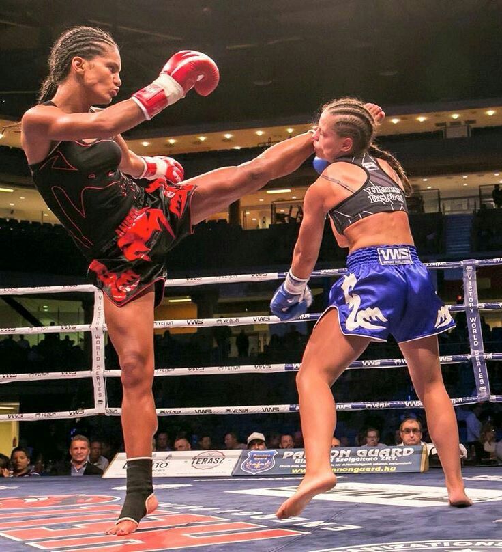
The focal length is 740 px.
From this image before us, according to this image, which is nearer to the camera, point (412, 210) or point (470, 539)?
point (470, 539)

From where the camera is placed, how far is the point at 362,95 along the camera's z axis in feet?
48.5

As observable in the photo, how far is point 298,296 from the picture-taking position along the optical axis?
219 cm

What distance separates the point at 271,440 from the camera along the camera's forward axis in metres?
7.52

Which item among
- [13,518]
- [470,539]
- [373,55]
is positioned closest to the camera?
[470,539]

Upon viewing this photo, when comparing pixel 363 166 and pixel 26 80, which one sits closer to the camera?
pixel 363 166

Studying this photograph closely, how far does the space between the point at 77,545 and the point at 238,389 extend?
29.3 feet

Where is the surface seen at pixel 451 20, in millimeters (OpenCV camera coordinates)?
(3631, -4620, 13359)

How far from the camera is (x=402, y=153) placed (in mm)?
16094

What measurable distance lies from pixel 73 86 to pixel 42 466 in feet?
24.3

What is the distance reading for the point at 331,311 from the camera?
1964mm

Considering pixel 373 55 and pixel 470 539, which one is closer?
pixel 470 539

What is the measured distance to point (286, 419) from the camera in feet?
32.2

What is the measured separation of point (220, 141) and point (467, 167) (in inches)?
233

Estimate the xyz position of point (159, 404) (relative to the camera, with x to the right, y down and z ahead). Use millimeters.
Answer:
(-1266, 1778, 10242)

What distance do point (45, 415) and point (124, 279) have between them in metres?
2.29

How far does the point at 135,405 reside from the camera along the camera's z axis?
74.9 inches

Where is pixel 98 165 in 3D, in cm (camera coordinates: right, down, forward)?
(-40, -29, 193)

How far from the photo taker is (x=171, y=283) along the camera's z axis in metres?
3.84

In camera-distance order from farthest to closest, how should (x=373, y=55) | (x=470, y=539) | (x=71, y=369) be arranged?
1. (x=373, y=55)
2. (x=71, y=369)
3. (x=470, y=539)

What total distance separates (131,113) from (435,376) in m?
1.09

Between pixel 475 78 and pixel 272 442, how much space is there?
10396 mm

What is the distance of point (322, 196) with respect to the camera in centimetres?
202
